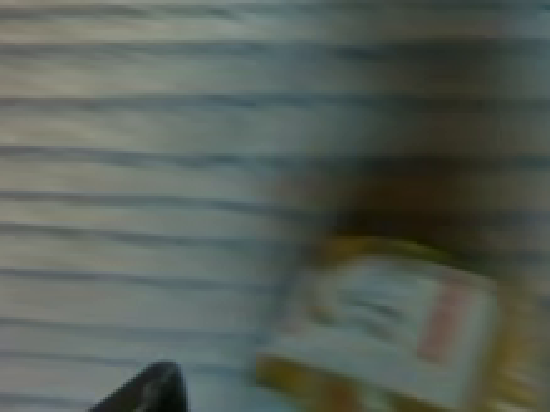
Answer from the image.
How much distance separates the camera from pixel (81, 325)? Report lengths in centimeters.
From the lens, pixel (81, 325) is about 15.5 centimeters away.
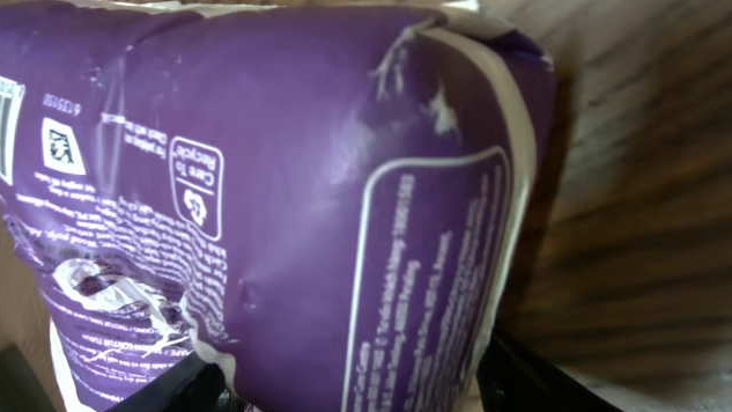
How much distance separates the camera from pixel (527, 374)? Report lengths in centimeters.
From the lens, pixel (527, 374) is about 6.8 centimeters away.
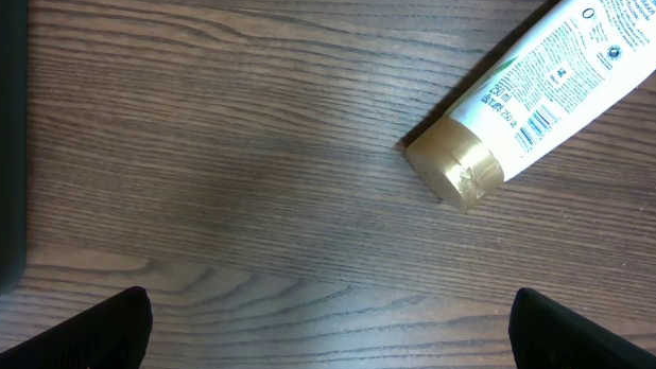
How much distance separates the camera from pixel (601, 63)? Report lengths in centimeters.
From the lens, pixel (601, 63) is about 17.4 centimeters away.
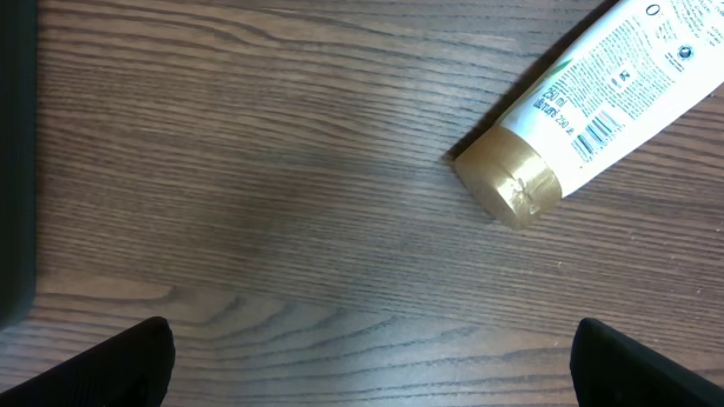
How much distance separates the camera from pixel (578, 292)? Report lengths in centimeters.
From the lens, pixel (578, 292) is about 22.4 centimeters away.
